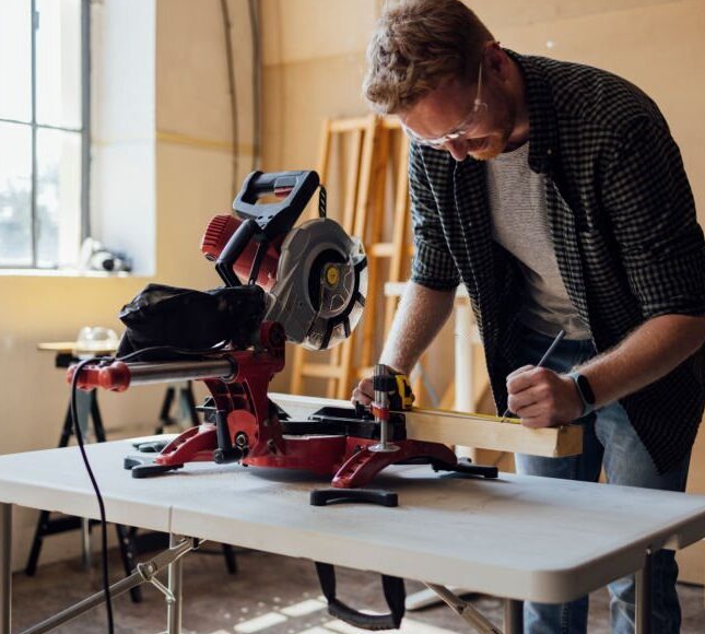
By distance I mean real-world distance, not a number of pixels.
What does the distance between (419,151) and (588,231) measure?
36cm

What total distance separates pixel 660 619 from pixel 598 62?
2.32 m

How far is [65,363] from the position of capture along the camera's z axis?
3372mm

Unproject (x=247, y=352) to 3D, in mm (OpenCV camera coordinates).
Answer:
(-149, 50, 1446)

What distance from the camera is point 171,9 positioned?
4.00 m

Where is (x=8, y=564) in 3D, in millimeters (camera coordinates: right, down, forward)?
(-558, 401, 1664)

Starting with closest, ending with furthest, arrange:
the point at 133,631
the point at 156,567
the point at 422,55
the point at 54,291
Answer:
the point at 422,55
the point at 156,567
the point at 133,631
the point at 54,291

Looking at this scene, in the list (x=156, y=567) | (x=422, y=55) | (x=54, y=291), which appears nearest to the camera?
(x=422, y=55)

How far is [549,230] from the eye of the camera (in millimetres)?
1609

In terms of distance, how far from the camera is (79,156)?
4.05m

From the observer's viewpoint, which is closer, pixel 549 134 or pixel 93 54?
pixel 549 134

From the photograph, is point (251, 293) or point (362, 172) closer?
point (251, 293)

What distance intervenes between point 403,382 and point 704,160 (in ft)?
6.97

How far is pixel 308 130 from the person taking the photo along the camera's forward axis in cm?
425

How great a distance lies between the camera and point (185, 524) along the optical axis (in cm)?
129

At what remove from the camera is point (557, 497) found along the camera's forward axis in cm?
141

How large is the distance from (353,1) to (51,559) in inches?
95.2

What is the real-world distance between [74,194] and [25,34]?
629 millimetres

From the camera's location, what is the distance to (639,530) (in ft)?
3.97

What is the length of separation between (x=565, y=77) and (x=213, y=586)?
94.7 inches

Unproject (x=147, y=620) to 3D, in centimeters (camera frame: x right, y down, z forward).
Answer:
(-61, 91, 307)

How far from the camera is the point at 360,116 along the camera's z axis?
4.03 meters
